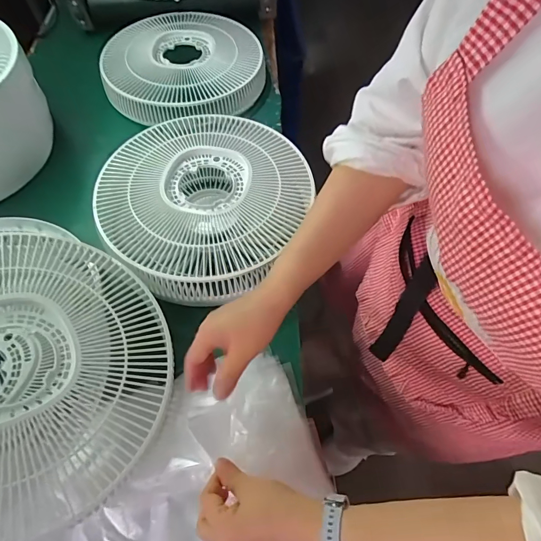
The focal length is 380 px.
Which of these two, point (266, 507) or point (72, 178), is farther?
point (72, 178)

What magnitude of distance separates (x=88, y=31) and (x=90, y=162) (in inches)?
17.65

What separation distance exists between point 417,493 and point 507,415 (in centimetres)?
80.5

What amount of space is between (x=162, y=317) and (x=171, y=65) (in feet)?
1.912

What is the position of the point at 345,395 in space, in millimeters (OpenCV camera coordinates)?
(182, 304, 914)

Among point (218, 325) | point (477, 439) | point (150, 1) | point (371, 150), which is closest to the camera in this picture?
point (371, 150)

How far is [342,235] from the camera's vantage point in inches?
15.02

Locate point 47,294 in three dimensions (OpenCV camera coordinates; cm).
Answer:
(-27.6, 2.9, 46.5)

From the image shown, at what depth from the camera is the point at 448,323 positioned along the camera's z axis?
0.409 metres

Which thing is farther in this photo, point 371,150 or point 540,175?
point 371,150

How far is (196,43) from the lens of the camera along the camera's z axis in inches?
33.77

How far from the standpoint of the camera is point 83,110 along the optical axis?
0.766m

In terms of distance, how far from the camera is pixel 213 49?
32.41 inches

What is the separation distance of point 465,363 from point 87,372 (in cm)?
44.3

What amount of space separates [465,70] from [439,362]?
0.337 meters

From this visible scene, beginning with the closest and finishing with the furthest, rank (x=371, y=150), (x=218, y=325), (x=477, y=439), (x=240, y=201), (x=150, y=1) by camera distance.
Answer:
(x=371, y=150)
(x=218, y=325)
(x=477, y=439)
(x=240, y=201)
(x=150, y=1)

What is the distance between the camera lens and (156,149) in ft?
2.097

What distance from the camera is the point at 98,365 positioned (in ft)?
1.561

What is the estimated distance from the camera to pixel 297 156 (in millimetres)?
641

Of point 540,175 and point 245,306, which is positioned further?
point 245,306

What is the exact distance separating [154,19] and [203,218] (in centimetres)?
67.1

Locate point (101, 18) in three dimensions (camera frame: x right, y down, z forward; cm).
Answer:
(-43.1, -64.4, 96.2)

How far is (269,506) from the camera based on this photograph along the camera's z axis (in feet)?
1.167
